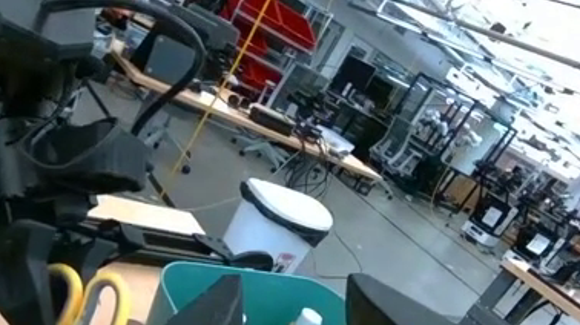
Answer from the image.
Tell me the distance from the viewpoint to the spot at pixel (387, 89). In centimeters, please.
about 544.0 centimeters
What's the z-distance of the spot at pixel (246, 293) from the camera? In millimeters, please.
about 554 millimeters
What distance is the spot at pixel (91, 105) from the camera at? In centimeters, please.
about 368.9 centimeters
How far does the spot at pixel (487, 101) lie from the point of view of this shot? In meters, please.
about 5.561 meters
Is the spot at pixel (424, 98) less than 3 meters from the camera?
no
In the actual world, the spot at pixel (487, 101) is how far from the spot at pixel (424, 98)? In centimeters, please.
about 66.7 centimeters
